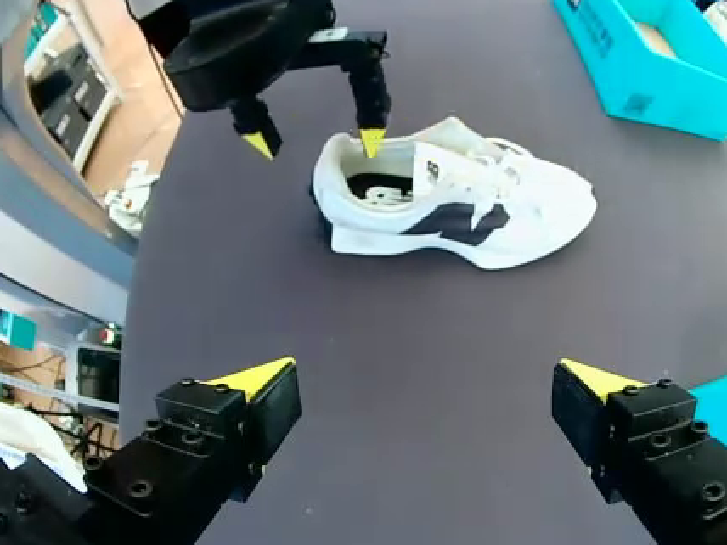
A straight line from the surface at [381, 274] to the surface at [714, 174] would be twenty-three inches long.
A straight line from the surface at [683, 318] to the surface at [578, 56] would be eighteen inches long.
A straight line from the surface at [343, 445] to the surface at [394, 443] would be two inches long.
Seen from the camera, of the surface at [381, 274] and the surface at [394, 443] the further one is the surface at [381, 274].
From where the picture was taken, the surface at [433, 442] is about twelve inches away.
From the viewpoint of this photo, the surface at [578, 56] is eighteen inches away.
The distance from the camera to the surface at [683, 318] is twelve inches.
